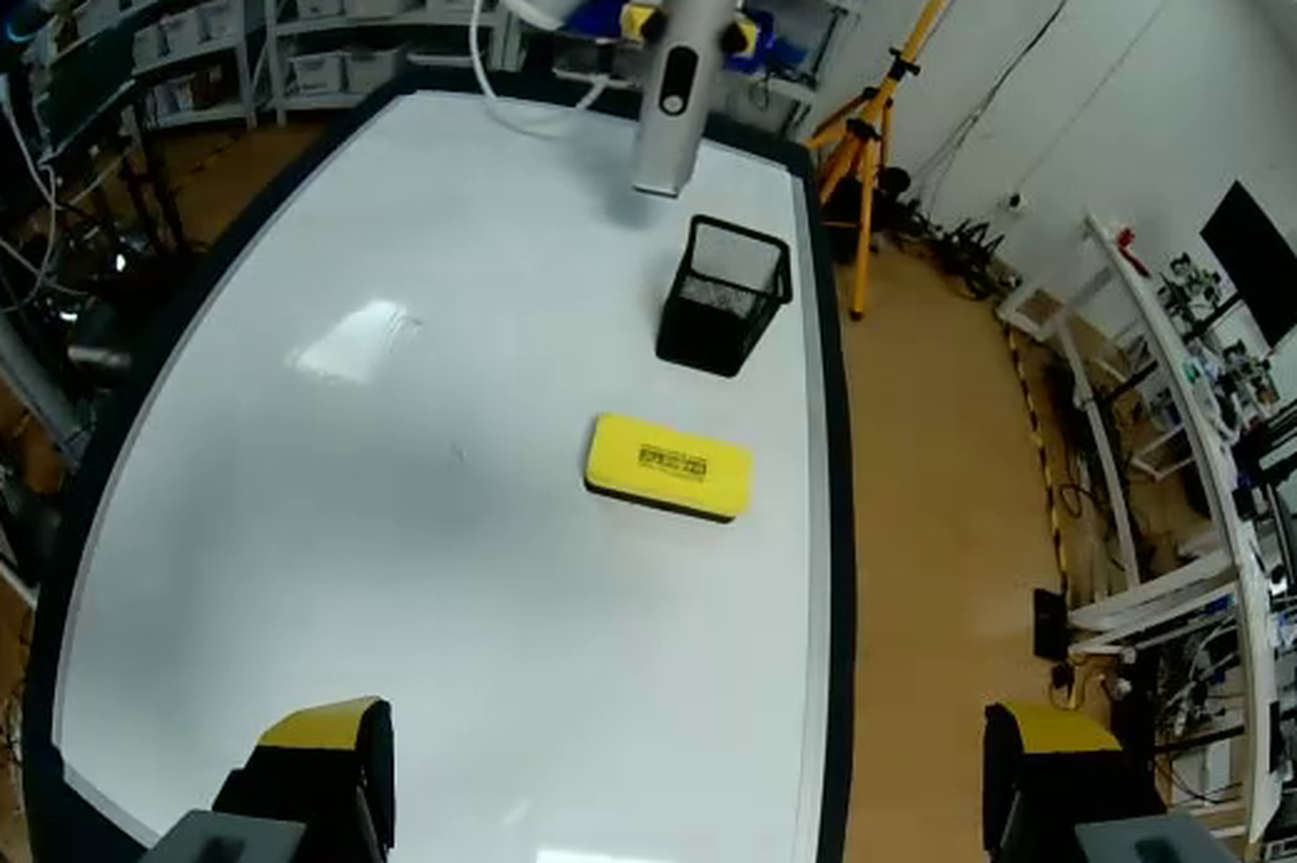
### check: width of the basket at pixel 707,315 < 14 centimetres?
1: Yes
2: No
1

### From the camera, how far is the yellow eraser at pixel 639,460?
1: 21.2 centimetres
2: 34.2 centimetres
3: 13.2 centimetres
2

### What length does the yellow eraser at pixel 639,460 have?
1: 3.3 centimetres
2: 6.0 centimetres
3: 10.9 centimetres
4: 1.8 centimetres
3

### The basket at pixel 707,315 and the yellow eraser at pixel 639,460: distance?
1: 26.0 centimetres
2: 12.6 centimetres
2

### what depth is the basket at pixel 707,315 at
1: 38.1 centimetres
2: 24.8 centimetres
1

